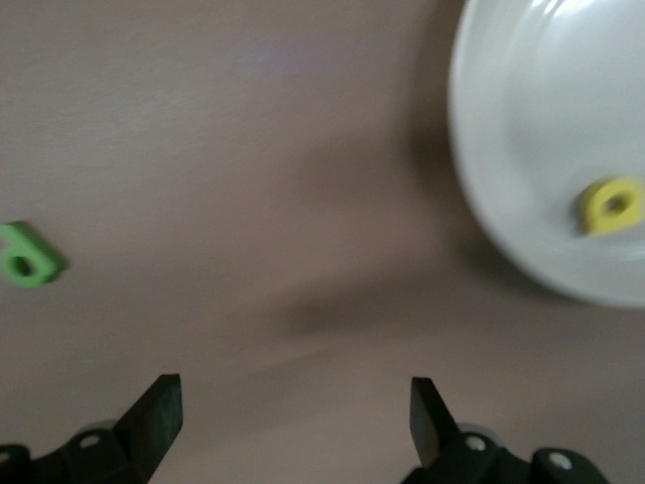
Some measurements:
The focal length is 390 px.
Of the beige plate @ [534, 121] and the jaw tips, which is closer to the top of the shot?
The beige plate @ [534, 121].
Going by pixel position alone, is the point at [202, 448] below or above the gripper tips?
Below.
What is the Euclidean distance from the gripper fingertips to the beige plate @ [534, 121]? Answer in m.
0.158 metres.
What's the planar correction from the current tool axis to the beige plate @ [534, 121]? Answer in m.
0.107 metres right, then 0.113 metres up.
